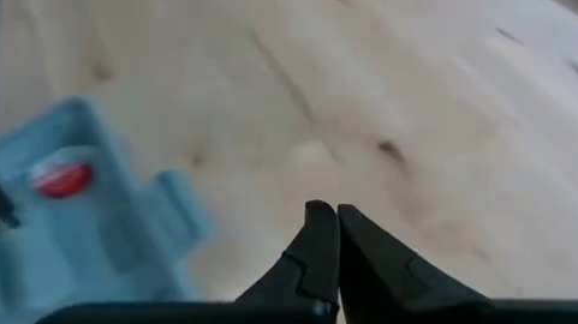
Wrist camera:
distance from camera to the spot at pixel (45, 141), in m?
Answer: 0.22
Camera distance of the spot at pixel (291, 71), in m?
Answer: 0.24
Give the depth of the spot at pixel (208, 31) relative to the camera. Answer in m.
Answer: 0.27
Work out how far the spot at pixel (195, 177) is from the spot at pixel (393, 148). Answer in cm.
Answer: 11
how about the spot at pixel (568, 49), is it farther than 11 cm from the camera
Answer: yes
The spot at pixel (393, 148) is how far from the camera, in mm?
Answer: 201
